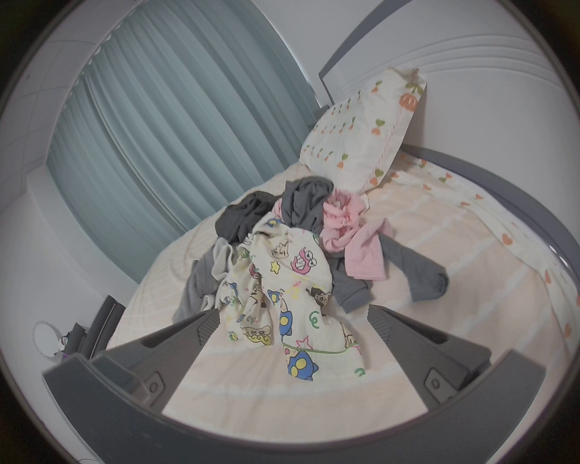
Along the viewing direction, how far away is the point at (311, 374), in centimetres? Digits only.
14.7

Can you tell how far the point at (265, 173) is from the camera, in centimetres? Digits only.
132.0

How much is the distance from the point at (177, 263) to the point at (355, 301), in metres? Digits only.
0.916

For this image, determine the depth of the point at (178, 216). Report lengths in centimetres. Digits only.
139.3

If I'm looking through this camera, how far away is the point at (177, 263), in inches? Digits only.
29.7

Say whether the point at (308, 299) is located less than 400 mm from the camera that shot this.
Yes.

